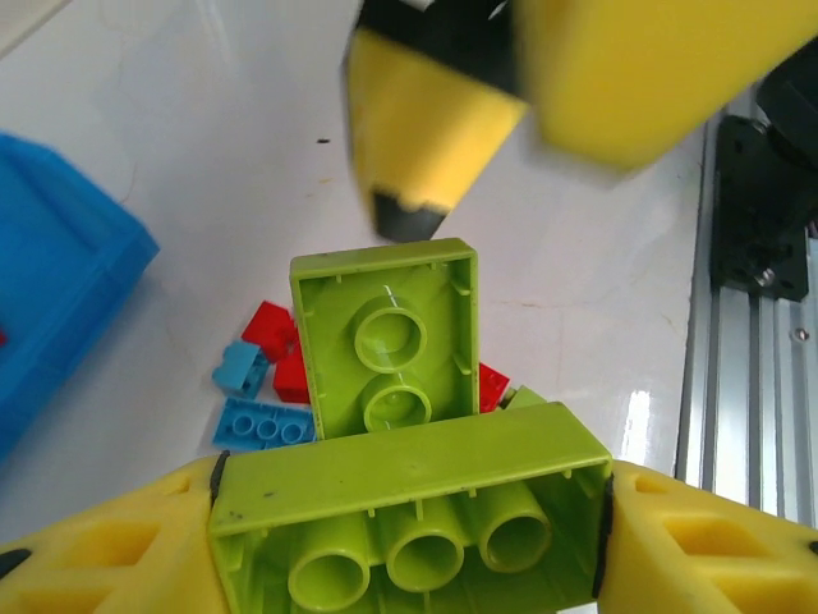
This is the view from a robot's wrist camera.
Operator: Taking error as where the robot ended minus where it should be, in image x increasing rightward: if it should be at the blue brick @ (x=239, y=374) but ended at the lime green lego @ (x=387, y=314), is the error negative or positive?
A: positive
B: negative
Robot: A
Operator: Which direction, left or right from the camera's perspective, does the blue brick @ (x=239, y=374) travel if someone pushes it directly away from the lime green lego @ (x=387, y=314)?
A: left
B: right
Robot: A
